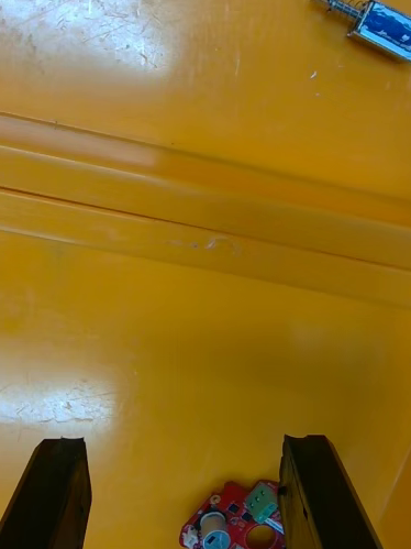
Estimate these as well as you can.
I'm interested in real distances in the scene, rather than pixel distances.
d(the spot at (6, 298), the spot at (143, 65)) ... 13.8 centimetres.
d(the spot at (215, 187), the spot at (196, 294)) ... 8.9 centimetres.
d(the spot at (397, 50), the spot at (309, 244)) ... 10.3 centimetres.
